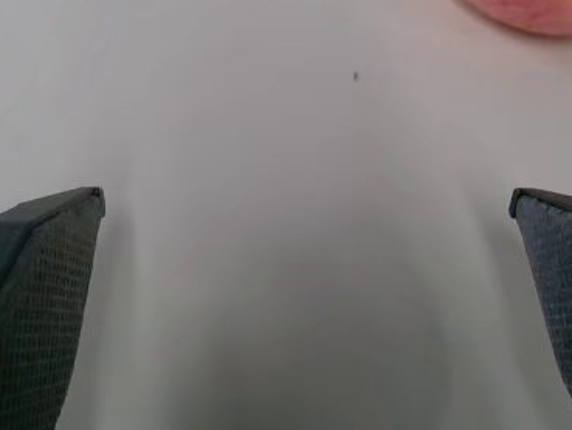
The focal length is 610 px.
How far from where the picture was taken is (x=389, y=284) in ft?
0.378

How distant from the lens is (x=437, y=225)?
0.406 feet

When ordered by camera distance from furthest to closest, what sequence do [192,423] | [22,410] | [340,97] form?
1. [340,97]
2. [192,423]
3. [22,410]

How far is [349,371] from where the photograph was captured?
10.5 centimetres

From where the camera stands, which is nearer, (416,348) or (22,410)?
(22,410)

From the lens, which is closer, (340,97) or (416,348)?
(416,348)

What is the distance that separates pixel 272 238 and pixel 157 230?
2.2cm

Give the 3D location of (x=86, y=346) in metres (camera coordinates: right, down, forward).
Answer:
(-0.034, 0.022, 0.105)

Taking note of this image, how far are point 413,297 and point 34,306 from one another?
67mm

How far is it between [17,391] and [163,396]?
1.39 inches

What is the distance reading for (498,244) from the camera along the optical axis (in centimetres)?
12.3

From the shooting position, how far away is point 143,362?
0.103 m

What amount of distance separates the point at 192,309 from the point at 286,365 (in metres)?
0.019

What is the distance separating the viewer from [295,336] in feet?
0.354

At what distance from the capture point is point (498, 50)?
0.162 metres

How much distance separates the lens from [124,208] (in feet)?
0.397

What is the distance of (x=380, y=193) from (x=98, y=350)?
0.063 meters

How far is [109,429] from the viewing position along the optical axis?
97mm

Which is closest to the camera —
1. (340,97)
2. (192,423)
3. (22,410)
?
(22,410)

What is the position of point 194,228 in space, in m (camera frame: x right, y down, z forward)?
(-0.018, 0.003, 0.119)

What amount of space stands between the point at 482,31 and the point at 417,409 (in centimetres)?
10.8

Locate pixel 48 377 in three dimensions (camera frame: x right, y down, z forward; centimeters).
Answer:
(-3.0, 2.0, 7.7)

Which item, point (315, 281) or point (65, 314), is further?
point (315, 281)
